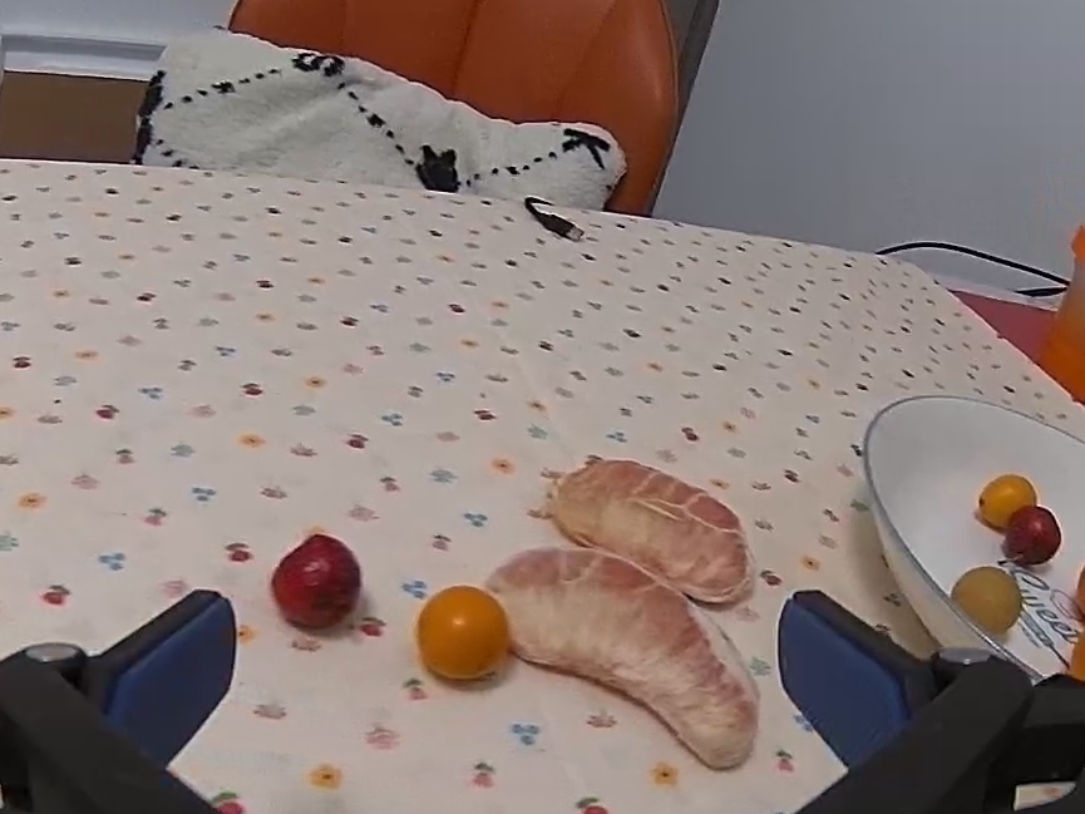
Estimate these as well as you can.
Centring the plate at (928, 452) horizontally in the photo means moving it to the left.
The horizontal direction the red fruit at (315, 587) must move in the image to reach the plate at (928, 452) is right.
Which way the small orange at (460, 627) moves to reach the plate at (928, 452), left or right in the image: right.
toward the red fruit at (315, 587), the camera-relative depth direction for the plate at (928, 452): closer
the depth move for the plate at (928, 452) to reach the small orange at (460, 627), relative to the camera, is closer
